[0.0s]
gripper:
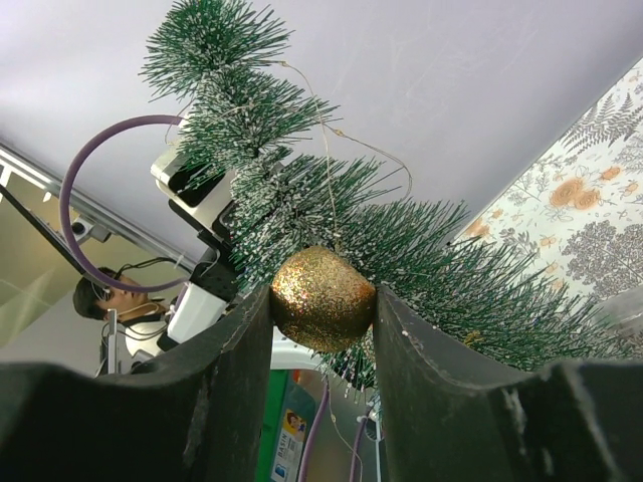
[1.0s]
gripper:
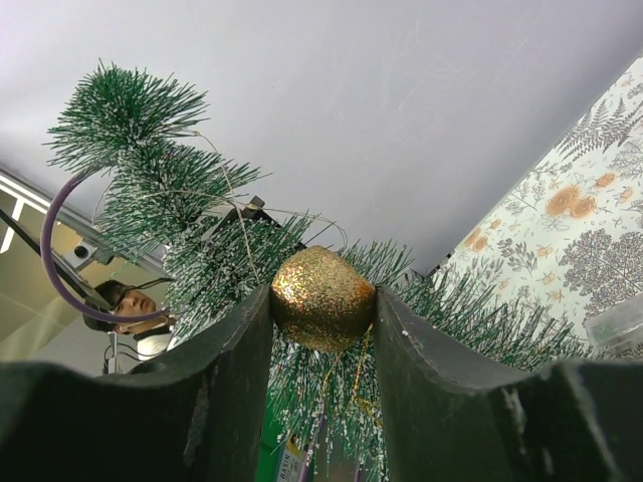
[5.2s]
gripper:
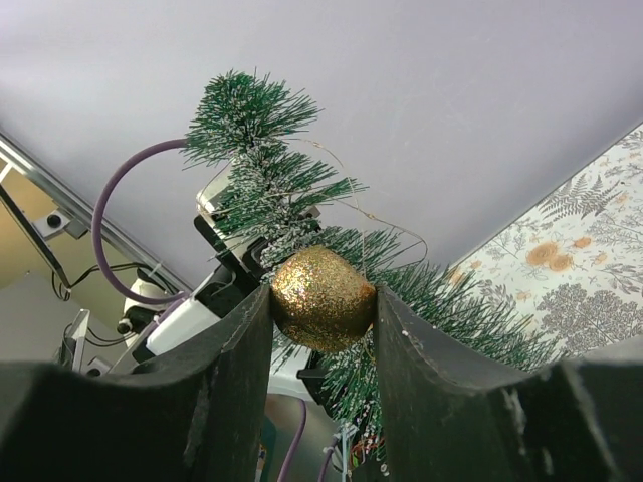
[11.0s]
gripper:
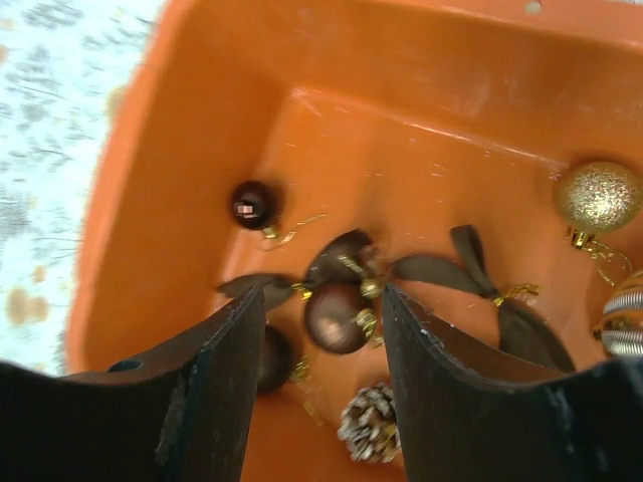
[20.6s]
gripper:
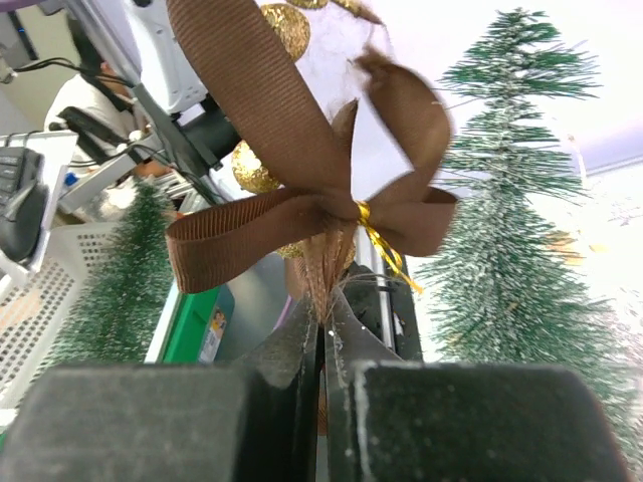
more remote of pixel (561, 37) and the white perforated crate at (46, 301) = The white perforated crate at (46, 301).
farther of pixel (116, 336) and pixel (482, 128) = Pixel (116, 336).
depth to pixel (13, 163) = 539 mm.
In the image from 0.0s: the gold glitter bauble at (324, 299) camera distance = 129 mm.
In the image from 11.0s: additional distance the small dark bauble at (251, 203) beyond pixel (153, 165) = 37 mm.
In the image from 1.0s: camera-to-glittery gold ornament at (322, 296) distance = 130 mm.
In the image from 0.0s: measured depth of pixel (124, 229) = 799 mm.
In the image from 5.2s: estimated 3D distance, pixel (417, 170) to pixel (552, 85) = 262 mm.
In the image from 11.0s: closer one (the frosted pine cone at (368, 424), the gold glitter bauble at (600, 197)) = The gold glitter bauble.
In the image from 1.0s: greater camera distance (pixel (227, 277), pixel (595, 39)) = Pixel (595, 39).
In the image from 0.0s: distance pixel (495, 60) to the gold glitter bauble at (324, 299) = 648 mm.
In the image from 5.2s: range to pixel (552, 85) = 664 mm.
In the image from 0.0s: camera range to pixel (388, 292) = 130 mm.
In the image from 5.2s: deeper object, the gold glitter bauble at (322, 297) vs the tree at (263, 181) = The tree.
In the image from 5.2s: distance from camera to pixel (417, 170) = 729 mm.
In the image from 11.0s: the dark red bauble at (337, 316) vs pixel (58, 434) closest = Pixel (58, 434).
